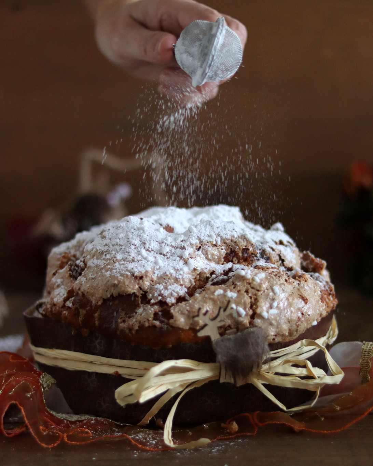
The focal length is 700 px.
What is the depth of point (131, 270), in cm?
46.8
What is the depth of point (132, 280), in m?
0.46
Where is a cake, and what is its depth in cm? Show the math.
Position in the image: (170, 300)
Opposite edges: (26, 319), (333, 286)
Span in the image = √((333 − 26)² + (319 − 286)²) = 309 px
True span ≈ 21.0 cm
Depth = focal length × true span ÷ span in the image = 700 × 21.0 ÷ 309 = 47.6 cm
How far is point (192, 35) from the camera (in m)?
0.51
